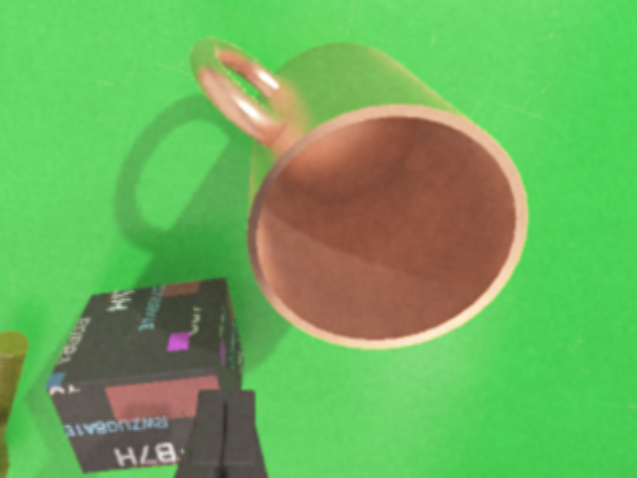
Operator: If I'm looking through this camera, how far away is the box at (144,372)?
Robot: The distance between the lens and the box at (144,372) is 22.7 cm.
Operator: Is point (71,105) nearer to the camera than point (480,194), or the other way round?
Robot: Between point (480,194) and point (71,105), the one more in the foreground is point (480,194).
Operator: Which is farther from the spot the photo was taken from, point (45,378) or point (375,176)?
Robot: Seen from the camera, of point (45,378) and point (375,176) the further one is point (45,378).
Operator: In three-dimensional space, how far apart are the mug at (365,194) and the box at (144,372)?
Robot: A straight line from the mug at (365,194) to the box at (144,372) would be 13.4 cm long.
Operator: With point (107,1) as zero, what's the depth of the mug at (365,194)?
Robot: The additional distance from the camera to the mug at (365,194), beyond point (107,1), is 5.6 cm.
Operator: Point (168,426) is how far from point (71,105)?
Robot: The distance of point (71,105) from point (168,426) is about 15.7 cm.
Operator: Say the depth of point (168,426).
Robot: Point (168,426) appears at a camera distance of 24.1 cm.
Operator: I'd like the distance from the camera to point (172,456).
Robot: In camera coordinates, point (172,456) has a depth of 25.1 cm.
